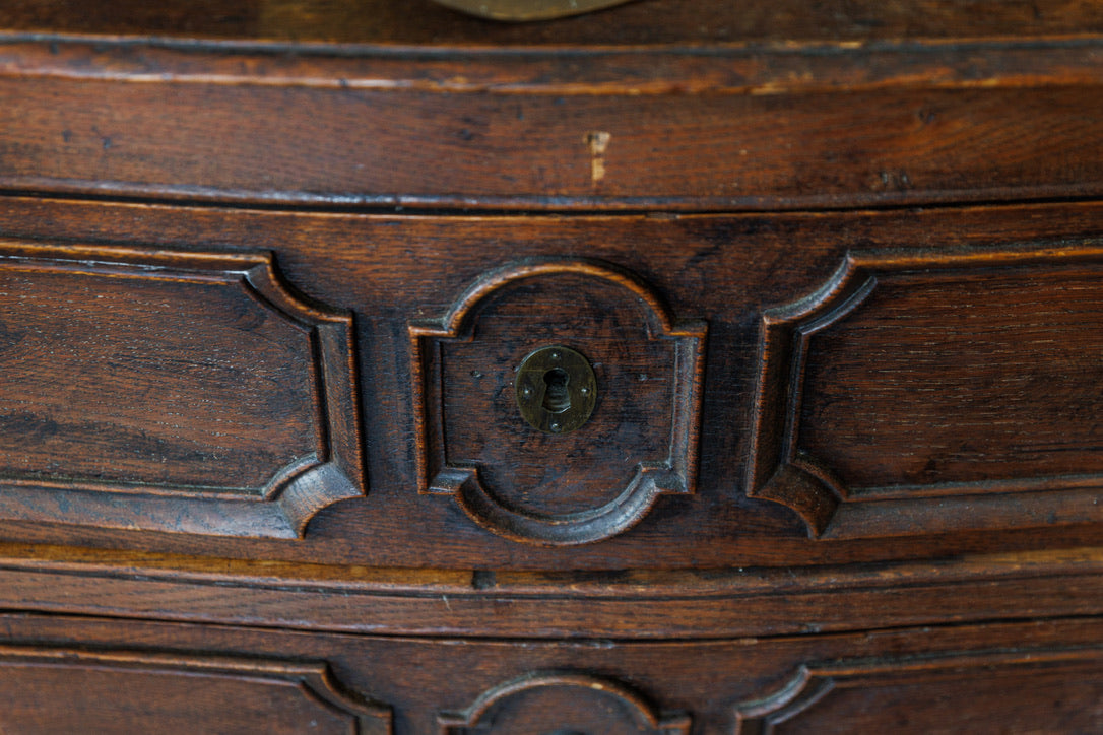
The metal hardware at pixel (556, 389) is approximately 1.4 inches in width.
The carved molding at pixel (644, 474) is approximately 5.2 inches in width.
The metal hardware at pixel (556, 389) has a depth from the camera of 24.9 inches.
The distance between the lens and the carved molding at pixel (644, 474) is 25.6 inches.
